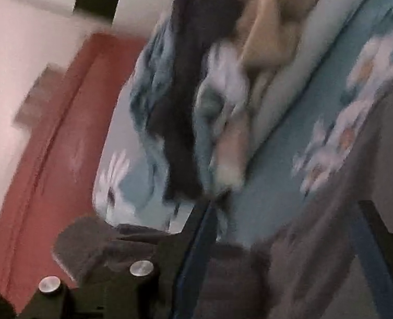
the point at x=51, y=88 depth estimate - 1.43m
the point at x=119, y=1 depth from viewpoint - 1.66m
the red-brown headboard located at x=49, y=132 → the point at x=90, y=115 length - 0.19m
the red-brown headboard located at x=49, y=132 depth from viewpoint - 1.19m
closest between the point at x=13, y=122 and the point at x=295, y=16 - the point at x=295, y=16
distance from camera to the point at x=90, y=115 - 1.26m
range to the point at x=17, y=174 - 1.07m
